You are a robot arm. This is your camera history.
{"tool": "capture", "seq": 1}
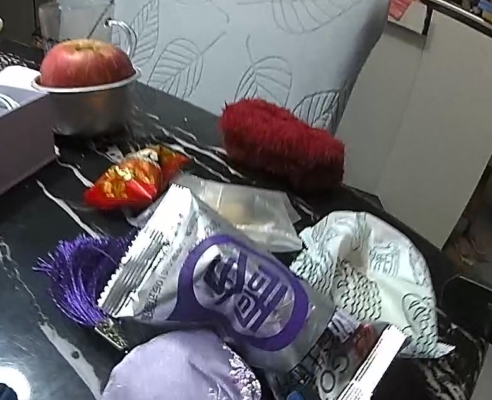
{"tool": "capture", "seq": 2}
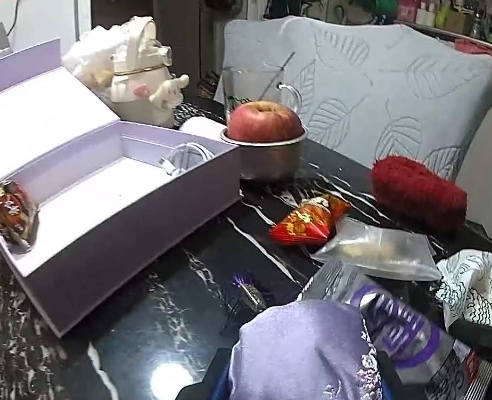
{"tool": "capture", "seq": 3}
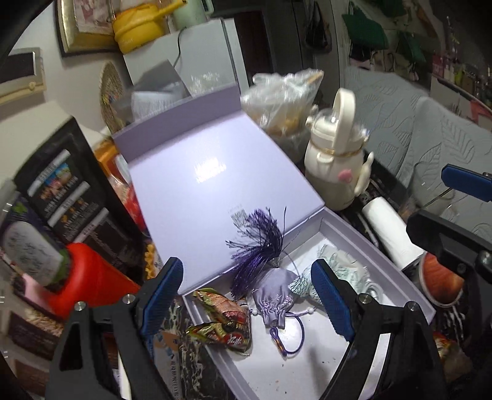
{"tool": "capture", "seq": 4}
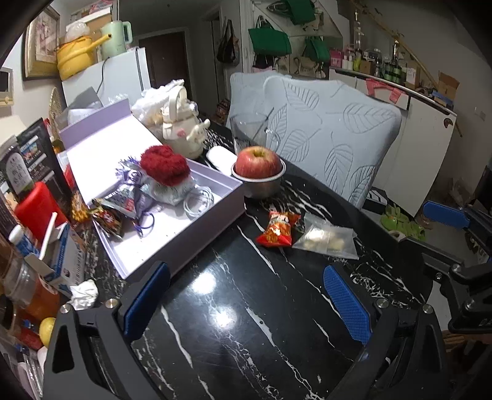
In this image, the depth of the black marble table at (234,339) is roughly 175 millimeters.
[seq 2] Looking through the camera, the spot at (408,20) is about 1428 millimeters away.
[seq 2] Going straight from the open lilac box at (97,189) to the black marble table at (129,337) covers 228 millimeters.
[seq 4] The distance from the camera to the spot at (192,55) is 2618 millimeters.
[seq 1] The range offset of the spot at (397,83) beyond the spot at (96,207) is 1175 millimeters.
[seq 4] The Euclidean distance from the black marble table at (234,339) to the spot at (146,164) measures 295 millimeters.
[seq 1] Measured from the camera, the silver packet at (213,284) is 147 millimeters away.
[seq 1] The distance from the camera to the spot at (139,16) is 561 millimeters.
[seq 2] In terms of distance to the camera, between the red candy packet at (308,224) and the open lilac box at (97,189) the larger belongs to the open lilac box.
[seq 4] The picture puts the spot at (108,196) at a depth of 260 millimeters.
